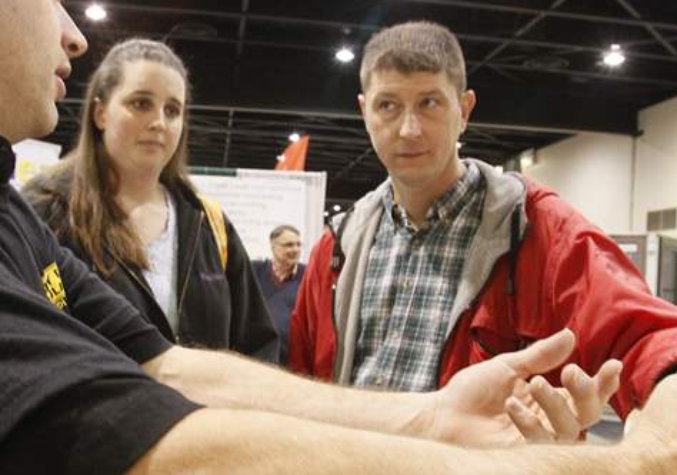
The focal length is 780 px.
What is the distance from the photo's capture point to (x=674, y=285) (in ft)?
22.9

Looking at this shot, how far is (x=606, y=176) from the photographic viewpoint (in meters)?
13.6

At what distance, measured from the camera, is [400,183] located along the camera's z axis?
7.18 ft

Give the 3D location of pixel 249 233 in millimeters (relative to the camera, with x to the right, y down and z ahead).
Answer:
(-549, -25, 4725)

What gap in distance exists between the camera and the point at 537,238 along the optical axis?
1945mm

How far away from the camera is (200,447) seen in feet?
2.08

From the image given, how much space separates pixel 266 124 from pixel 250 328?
41.4 ft

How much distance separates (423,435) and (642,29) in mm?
9739

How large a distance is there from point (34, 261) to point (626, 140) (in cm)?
1311

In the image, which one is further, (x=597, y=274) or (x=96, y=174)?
(x=96, y=174)

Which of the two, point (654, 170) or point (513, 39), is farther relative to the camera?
point (654, 170)

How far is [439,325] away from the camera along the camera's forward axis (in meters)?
2.01

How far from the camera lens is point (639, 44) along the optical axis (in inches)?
401

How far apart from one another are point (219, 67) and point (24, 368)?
34.3 ft

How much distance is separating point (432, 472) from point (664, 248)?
6.75m

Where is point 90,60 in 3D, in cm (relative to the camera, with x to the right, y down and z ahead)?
(-359, -256, 1106)

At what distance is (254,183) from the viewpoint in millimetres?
4749

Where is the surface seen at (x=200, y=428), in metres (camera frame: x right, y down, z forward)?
(-0.12, 0.16, 0.65)

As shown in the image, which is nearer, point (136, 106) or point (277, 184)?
point (136, 106)

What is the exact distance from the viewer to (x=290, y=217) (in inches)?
187

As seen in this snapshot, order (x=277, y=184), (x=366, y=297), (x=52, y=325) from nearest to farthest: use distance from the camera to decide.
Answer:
(x=52, y=325), (x=366, y=297), (x=277, y=184)

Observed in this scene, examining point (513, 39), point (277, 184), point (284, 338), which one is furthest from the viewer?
point (513, 39)

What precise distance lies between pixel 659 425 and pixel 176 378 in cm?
78
